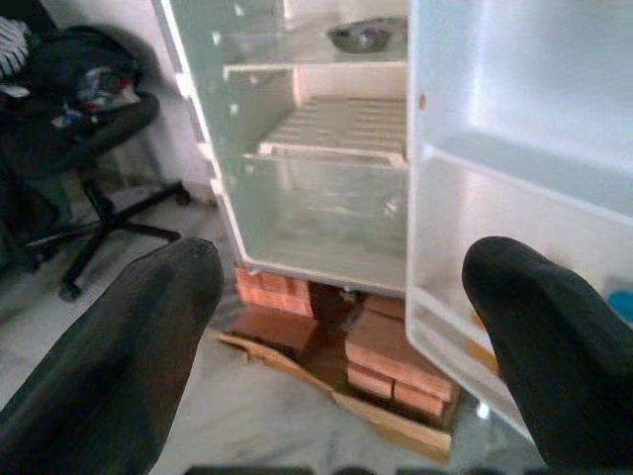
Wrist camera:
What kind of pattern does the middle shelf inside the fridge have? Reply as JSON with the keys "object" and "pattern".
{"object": "middle fridge shelf", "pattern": "slatted"}
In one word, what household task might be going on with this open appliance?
Unloading
Tell me if the white slatted rack at (340, 128) is nearer to the camera than 70 centimetres.
no
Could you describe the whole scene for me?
A mostly empty white refrigerator stands with its door wide open, with a shiny bowl on an upper shelf and reddish bricks beneath it. To the left, a dark office chair on wheels is piled with a bag and other items. Two dark gripper fingers reach in from the sides over a pale floor.
